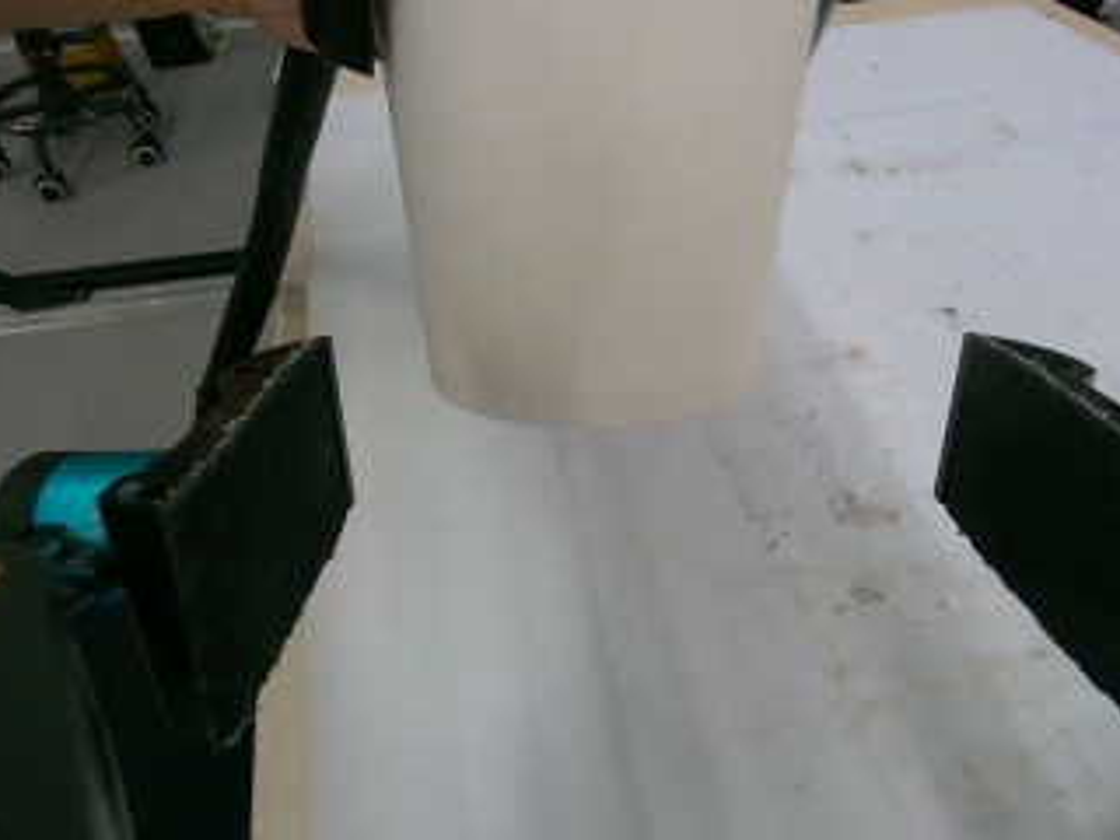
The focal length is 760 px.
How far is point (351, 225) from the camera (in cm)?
37.3
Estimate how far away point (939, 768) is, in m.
0.189
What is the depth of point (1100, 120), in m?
0.422
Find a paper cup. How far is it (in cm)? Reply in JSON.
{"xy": [596, 113], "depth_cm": 8.9}
